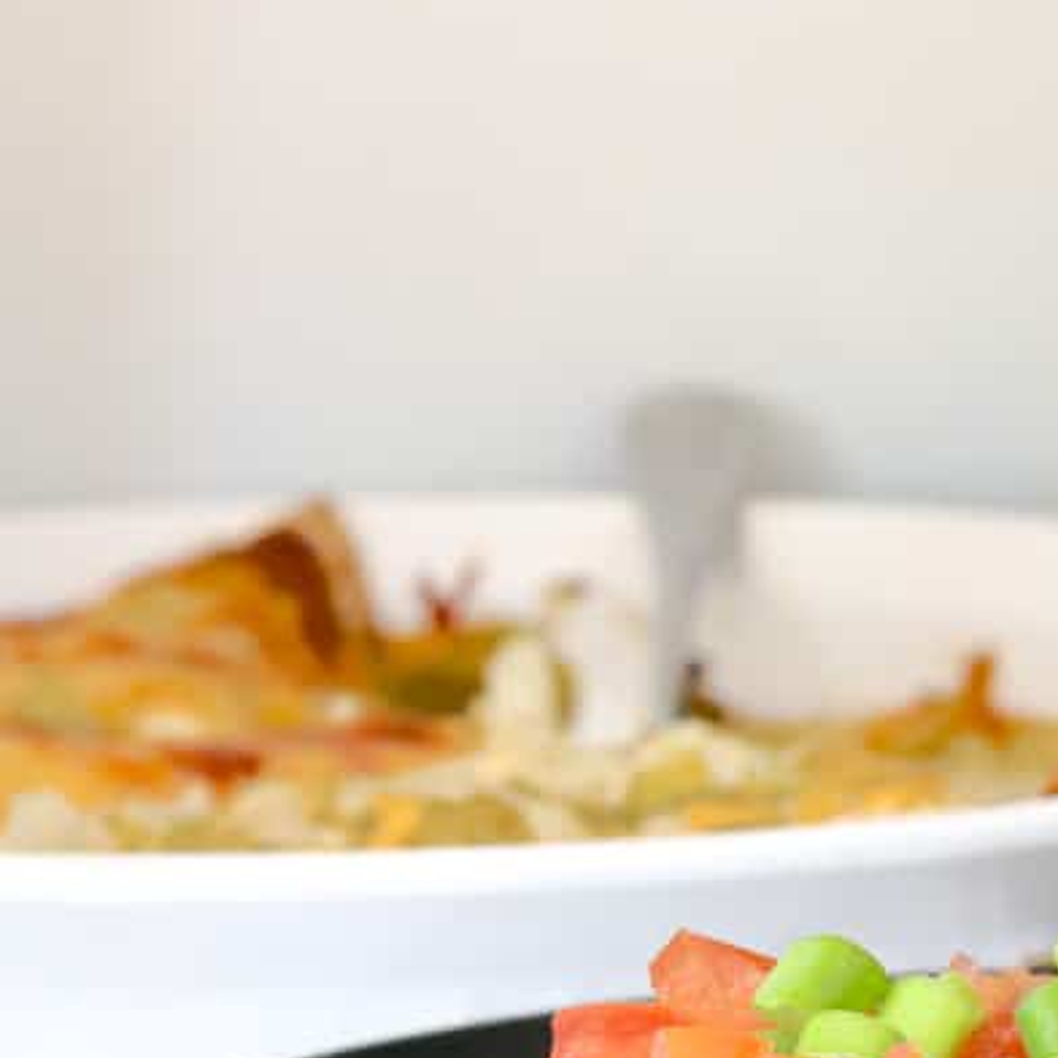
What distance is the metal spoon at (684, 519) from the camera at?
A: 224.2 centimeters
B: 102.8 centimeters
B
How far away does point (919, 219) sit from the point where this was shot?
A: 795.8 centimeters
B: 111.5 centimeters
C: 413.3 centimeters
D: 214.7 centimeters
B
Between the metal spoon at (684, 519) and point (762, 376), what's the distance?
A: 16.4 centimeters
B: 9.6 centimeters
C: 28.0 centimeters
B
I want to know how far point (659, 136) is from the camera.
A: 305.6 centimeters
B: 183.7 centimeters
C: 66.4 centimeters
D: 110.5 centimeters
D
How far off is point (762, 376) from whoever took this picture?
A: 111.7 centimeters
B: 239.7 centimeters
C: 52.1 centimeters
A
